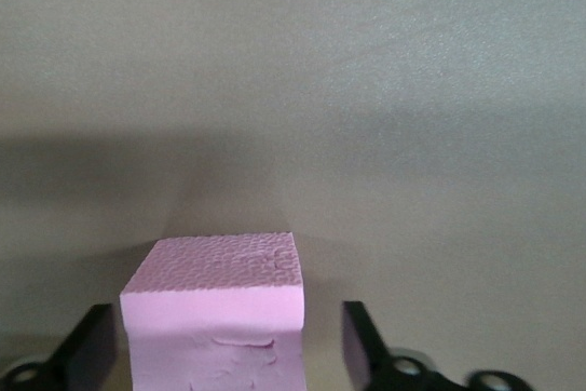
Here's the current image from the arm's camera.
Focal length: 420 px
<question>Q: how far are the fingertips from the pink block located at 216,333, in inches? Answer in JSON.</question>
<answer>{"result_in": 1.5}</answer>
